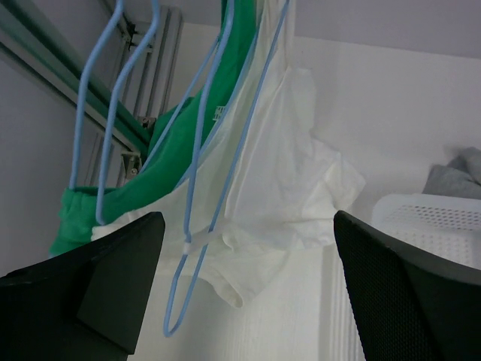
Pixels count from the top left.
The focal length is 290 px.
Q1. Along the approach direction, how far must the gripper still advance to reach the larger cream-white garment at [291, 183]? Reply in plain English.
A1. 23.1 centimetres along the approach axis.

Q2. The green garment at [169, 165] is how far from the camera? Reply in plain English.
A2. Its depth is about 25.2 centimetres.

Q3. What left-right shift would put the TCP in line with the green garment at [169, 165]? Reply in plain English.
A3. Best guess: 6.6 centimetres to the left.

Q4. Determine whether the larger cream-white garment at [291, 183] is positioned to the right of the gripper in the frame. Return a boolean.
A4. True

